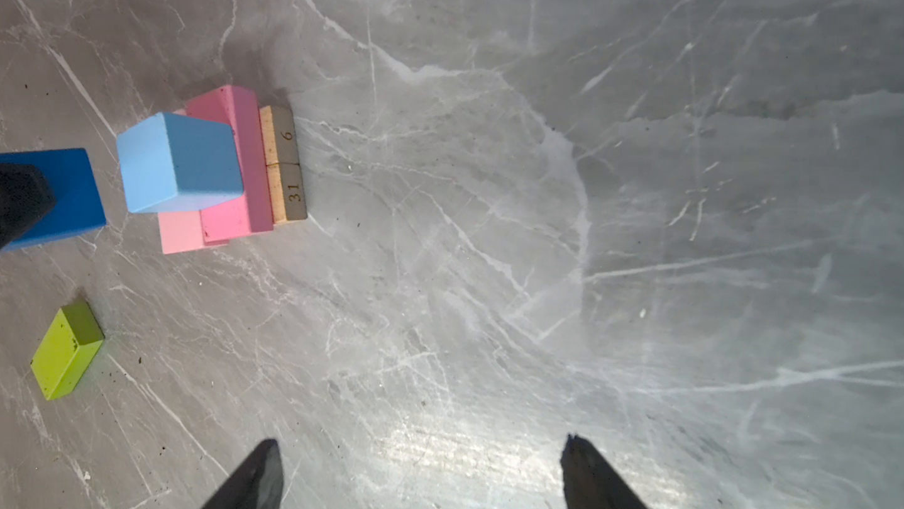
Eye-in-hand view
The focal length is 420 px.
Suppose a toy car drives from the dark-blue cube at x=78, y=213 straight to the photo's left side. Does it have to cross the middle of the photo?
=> no
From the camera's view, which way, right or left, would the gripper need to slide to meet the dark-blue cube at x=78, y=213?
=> left
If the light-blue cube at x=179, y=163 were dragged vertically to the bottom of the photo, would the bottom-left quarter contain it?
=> yes
